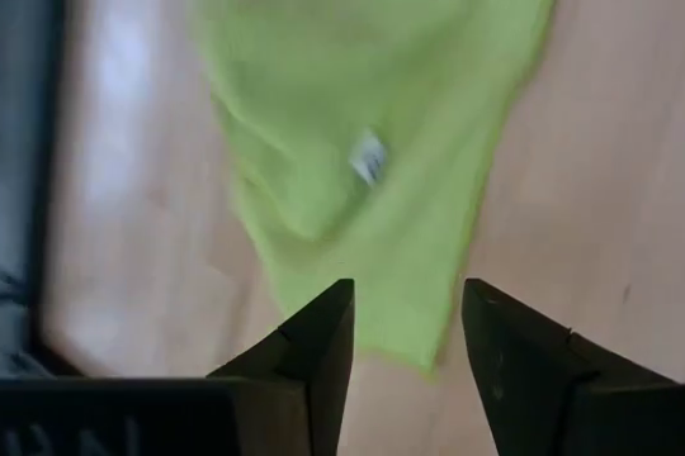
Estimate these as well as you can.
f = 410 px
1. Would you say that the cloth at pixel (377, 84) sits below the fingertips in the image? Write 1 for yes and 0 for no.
0
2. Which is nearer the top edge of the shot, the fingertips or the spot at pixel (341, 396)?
the fingertips
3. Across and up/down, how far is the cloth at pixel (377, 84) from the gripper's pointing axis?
left by 0.008 metres, up by 0.055 metres
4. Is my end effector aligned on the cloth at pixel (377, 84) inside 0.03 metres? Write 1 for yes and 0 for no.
0
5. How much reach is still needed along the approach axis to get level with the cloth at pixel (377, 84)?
0.128 metres
